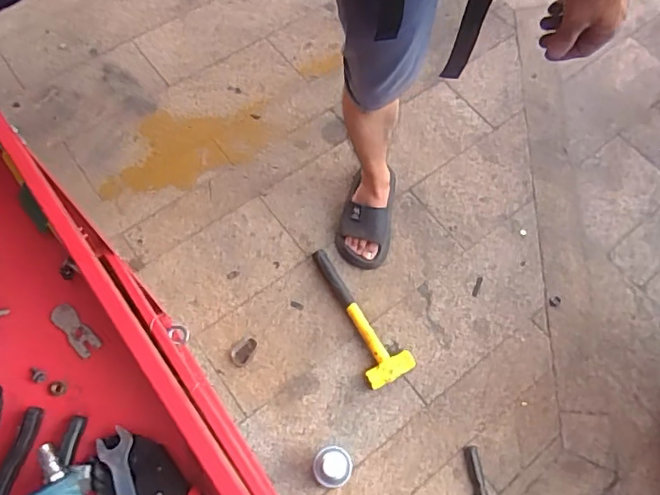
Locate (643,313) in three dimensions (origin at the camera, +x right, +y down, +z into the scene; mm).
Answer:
(659, 138, 1149)

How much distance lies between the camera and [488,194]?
1.254 m

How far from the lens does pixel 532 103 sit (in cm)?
134.0

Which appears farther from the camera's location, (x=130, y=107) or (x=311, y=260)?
(x=130, y=107)

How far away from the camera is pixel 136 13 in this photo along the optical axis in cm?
143.0

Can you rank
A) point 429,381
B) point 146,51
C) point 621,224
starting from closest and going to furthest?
point 429,381 → point 621,224 → point 146,51

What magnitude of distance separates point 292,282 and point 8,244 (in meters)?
0.709

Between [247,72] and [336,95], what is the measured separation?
235mm

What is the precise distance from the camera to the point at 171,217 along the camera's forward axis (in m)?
1.204

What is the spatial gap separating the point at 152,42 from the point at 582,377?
1280mm

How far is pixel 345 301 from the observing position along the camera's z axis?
45.19 inches

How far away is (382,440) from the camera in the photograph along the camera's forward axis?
104.5cm

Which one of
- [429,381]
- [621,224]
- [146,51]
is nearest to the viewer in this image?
[429,381]

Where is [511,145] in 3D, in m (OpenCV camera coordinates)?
(0.437, -0.247, 1.301)

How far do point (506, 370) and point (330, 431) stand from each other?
37.2 cm

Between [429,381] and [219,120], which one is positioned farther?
[219,120]

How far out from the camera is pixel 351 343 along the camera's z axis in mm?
1114

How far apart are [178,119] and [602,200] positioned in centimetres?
101.4

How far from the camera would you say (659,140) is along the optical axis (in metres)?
1.305

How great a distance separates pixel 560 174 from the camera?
127.8 centimetres

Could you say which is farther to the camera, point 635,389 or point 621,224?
point 621,224

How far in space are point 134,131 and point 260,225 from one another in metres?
0.387

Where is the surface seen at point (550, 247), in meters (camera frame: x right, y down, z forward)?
(0.489, -0.002, 1.205)
